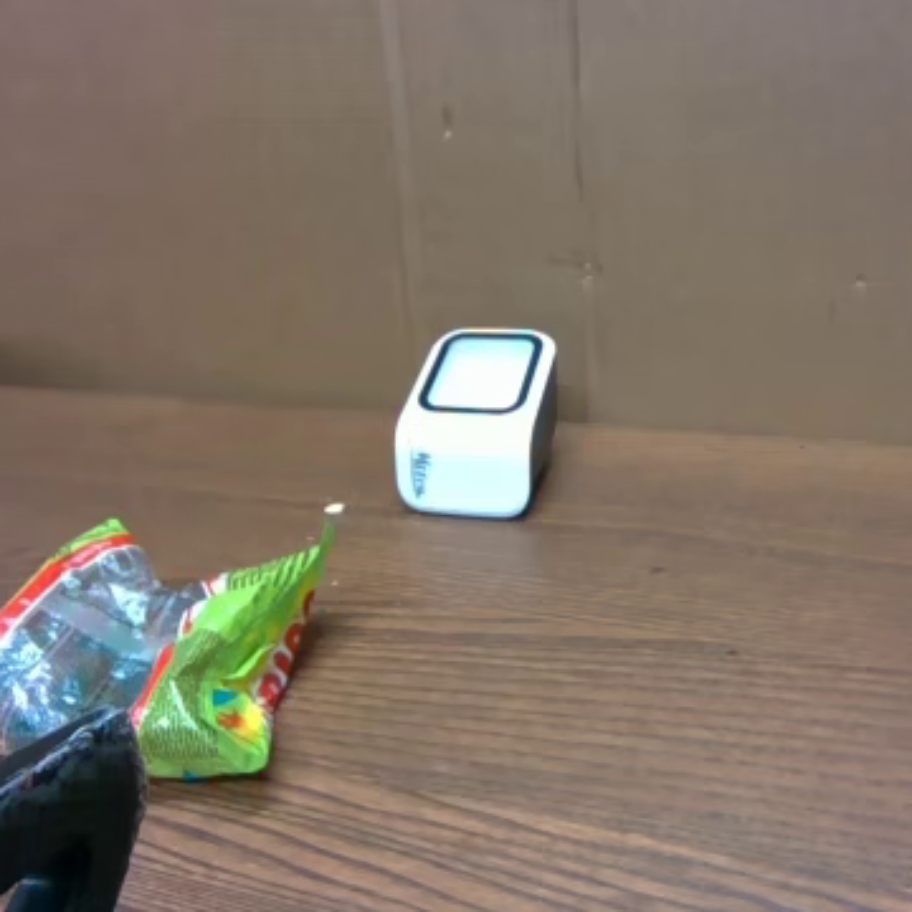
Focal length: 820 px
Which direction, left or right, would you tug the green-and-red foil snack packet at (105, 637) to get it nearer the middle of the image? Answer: right
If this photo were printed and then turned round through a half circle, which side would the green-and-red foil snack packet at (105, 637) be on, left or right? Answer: right
